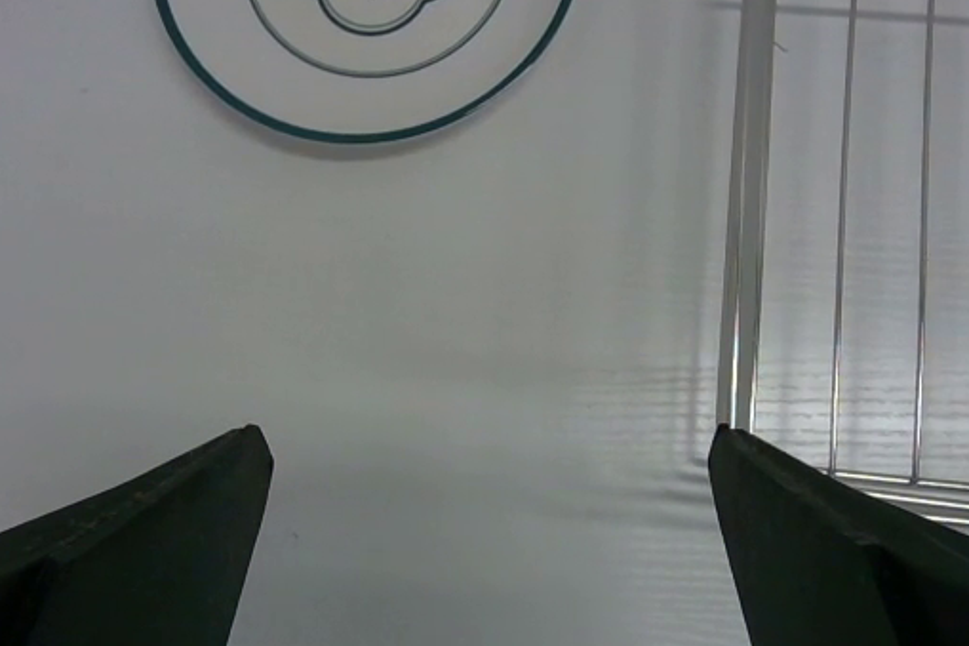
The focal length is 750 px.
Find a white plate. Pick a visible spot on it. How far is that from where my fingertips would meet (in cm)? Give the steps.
Where the fingertips would meet: at (485, 446), depth ≈ 14.9 cm
White plate: at (345, 18), depth ≈ 31.5 cm
Ahead = object depth - fingertip depth = 31.5 - 14.9 = 16.6 cm
Right of the fingertips ≈ -6.7 cm
Down from the fingertips ≈ -16.1 cm
Distance = √(ahead² + right² + down²) = √(16.6² + (-6.7)² + (-16.1)²) = 24.1 cm
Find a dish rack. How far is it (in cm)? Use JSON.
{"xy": [920, 323], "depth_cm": 29.2}
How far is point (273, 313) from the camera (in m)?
0.303
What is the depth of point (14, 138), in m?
0.317
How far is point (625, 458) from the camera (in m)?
0.291
